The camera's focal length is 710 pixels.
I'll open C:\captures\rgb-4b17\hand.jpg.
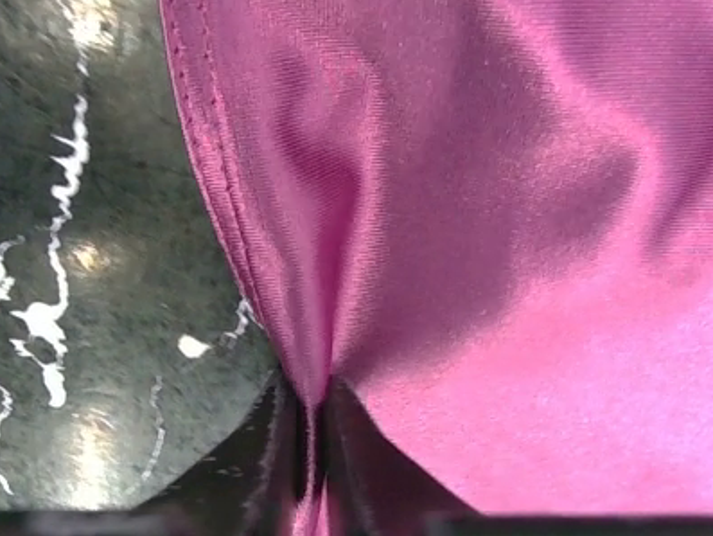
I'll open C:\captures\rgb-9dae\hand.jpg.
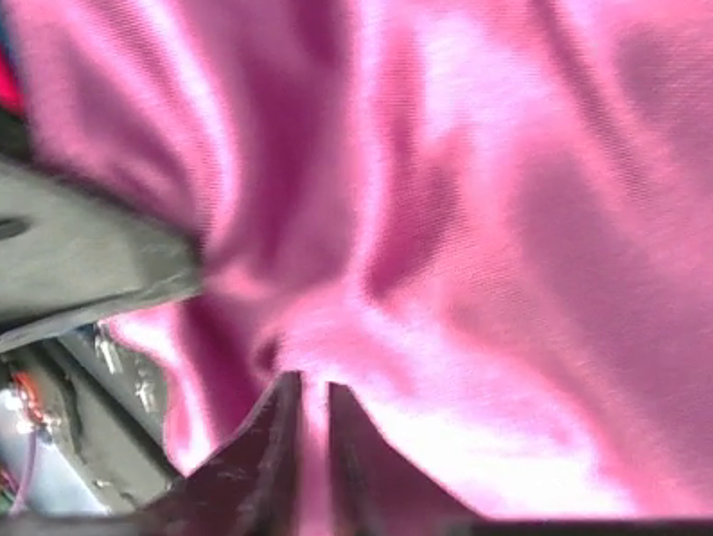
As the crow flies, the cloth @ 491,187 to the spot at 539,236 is 14 mm.
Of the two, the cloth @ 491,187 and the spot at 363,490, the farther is the cloth @ 491,187.
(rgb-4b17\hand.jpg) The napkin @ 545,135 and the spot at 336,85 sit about 36 mm from each other.
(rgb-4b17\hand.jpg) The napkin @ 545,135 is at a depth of 122 mm.
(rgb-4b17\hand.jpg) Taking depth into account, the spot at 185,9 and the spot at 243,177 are 29 mm apart.
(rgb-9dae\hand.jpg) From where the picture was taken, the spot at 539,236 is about 141 mm away.
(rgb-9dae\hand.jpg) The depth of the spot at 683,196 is 117 mm.
